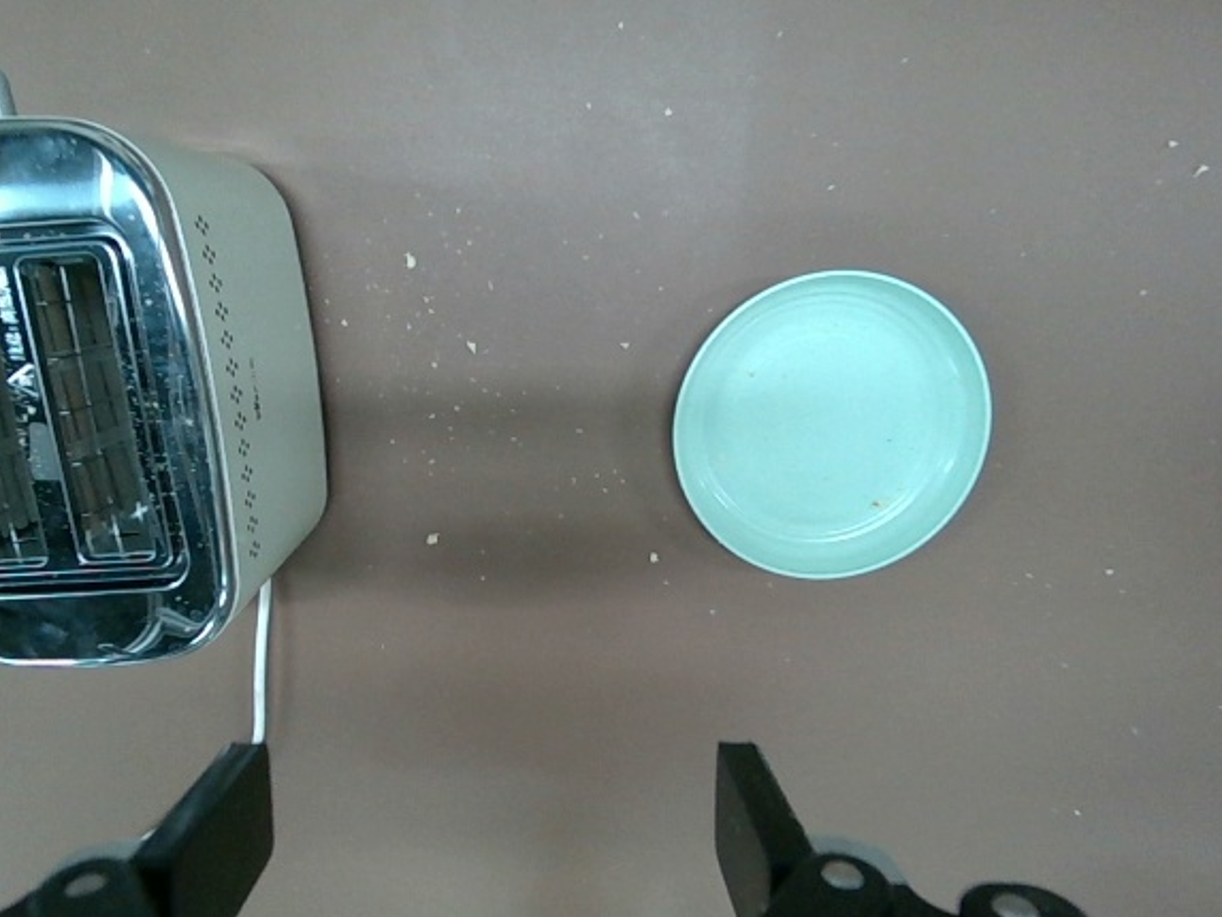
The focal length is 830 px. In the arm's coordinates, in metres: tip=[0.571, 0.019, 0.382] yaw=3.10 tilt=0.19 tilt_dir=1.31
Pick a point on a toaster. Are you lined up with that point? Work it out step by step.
Toaster: pixel (86, 355)
Going straight down, the gripper lands at: (553, 387)
Offset right in the image ≈ -0.213 m
Offset up in the image ≈ 0.050 m
Image right, in the arm's axes = (cos(yaw), sin(yaw)) = (cos(3.10), sin(3.10)) = (-0.999, 0.042)
Image up, in the arm's axes = (-sin(yaw), cos(yaw)) = (-0.042, -0.999)
Move = offset right × image right + offset up × image up = -0.213 × (-0.999, 0.042) + 0.050 × (-0.042, -0.999) = (0.211, -0.059) m
Goal = tip + move = (0.571, 0.019) + (0.211, -0.059) = (0.782, -0.040) m
Length of the move = √(0.211² + (-0.059)²) = 0.219 m
Lined up (within 0.02 m)? 0.219 ≥ 0.02, so no
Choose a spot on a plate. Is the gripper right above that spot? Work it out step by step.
Plate: pixel (830, 423)
Going straight down, the gripper lands at: (553, 387)
Offset right in the image ≈ 0.180 m
Offset up in the image ≈ -0.026 m
Image right, in the arm's axes = (cos(yaw), sin(yaw)) = (cos(3.10), sin(3.10)) = (-0.999, 0.042)
Image up, in the arm's axes = (-sin(yaw), cos(yaw)) = (-0.042, -0.999)
Move = offset right × image right + offset up × image up = 0.180 × (-0.999, 0.042) + (-0.026) × (-0.042, -0.999) = (-0.179, 0.034) m
Goal = tip + move = (0.571, 0.019) + (-0.179, 0.034) = (0.392, 0.053) m
Length of the move = √((-0.179)² + 0.034²) = 0.182 m
Lined up (within 0.02 m)? 0.182 ≥ 0.02, so no
